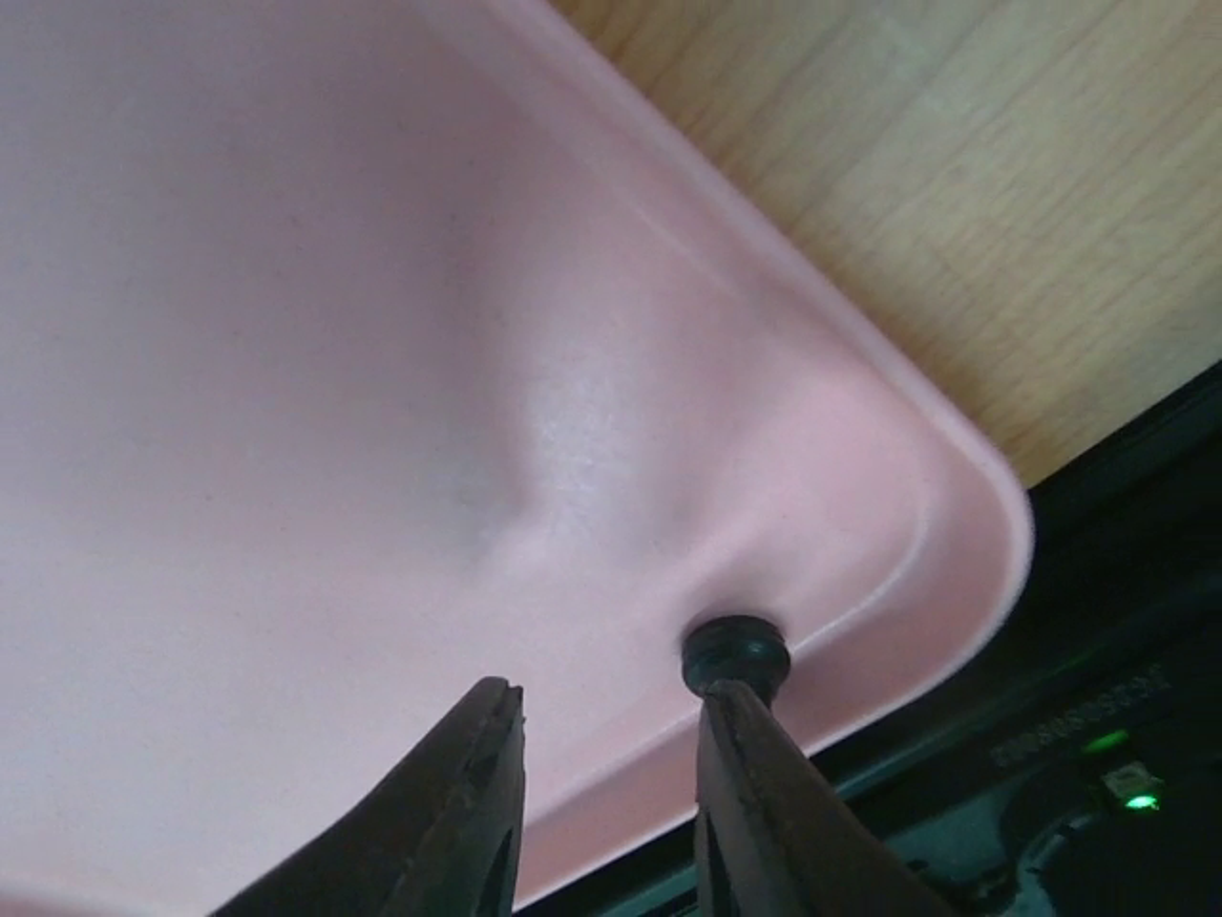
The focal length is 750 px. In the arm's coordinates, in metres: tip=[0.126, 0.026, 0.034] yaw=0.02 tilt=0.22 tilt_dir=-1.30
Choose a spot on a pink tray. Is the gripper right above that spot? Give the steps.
Pink tray: pixel (417, 383)
Spot straight below the gripper: (612, 583)
Gap right in the picture ≈ -0.023 m
Gap up in the picture ≈ 0.036 m
Picture right, in the arm's axes = (cos(yaw), sin(yaw)) = (cos(0.02), sin(0.02)) = (1.000, 0.020)
Picture up, in the arm's axes = (-sin(yaw), cos(yaw)) = (-0.020, 1.000)
Move = gap right × picture right + gap up × picture up = -0.023 × (1.000, 0.020) + 0.036 × (-0.020, 1.000) = (-0.024, 0.036) m
Target = tip + move = (0.126, 0.026) + (-0.024, 0.036) = (0.102, 0.062) m
Length of the move = √((-0.024)² + 0.036²) = 0.043 m
Lined up (within 0.02 m)? 0.043 ≥ 0.02, so no
